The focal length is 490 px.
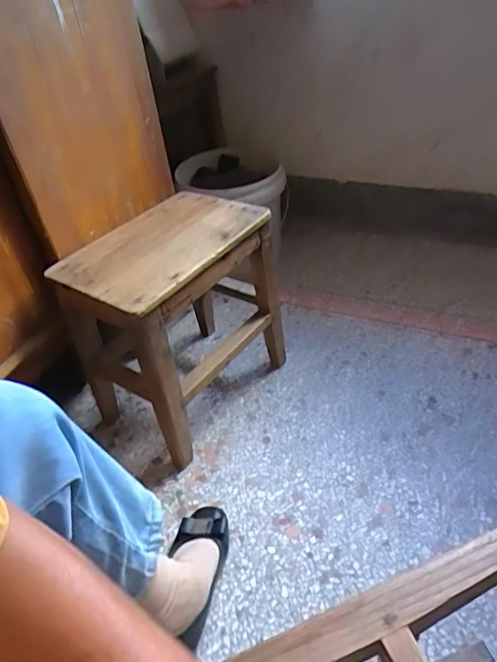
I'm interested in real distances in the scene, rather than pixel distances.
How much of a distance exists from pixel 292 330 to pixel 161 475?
0.457 m

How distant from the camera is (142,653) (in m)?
0.214

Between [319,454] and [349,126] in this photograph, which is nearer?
[319,454]

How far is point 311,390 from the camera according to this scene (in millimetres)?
972

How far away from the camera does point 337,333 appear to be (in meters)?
1.100

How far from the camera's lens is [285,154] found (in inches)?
56.24

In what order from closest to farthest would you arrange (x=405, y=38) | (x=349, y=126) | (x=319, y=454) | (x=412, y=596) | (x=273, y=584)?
1. (x=412, y=596)
2. (x=273, y=584)
3. (x=319, y=454)
4. (x=405, y=38)
5. (x=349, y=126)

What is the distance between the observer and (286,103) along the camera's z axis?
1.365 m

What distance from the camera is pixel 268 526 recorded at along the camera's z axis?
755mm

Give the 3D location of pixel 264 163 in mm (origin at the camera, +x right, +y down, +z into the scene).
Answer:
(47, -492, 1441)

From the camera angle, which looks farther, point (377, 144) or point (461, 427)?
point (377, 144)

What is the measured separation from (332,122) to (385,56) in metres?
0.208

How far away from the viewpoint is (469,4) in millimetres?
1157

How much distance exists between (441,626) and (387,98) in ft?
3.940

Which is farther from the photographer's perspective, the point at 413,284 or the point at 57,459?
the point at 413,284

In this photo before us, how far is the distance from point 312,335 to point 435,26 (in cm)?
81.0

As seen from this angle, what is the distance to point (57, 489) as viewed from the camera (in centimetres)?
38.7

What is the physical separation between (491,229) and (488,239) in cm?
2.6

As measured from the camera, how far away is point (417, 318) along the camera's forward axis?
1110 mm

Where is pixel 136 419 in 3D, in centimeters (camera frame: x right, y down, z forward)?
(-21.8, 17.2, 95.7)

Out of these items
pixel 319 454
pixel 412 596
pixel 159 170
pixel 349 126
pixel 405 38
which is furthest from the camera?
pixel 349 126

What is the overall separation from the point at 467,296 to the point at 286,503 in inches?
27.78

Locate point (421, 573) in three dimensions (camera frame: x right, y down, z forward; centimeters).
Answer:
(13.1, 18.4, 37.3)
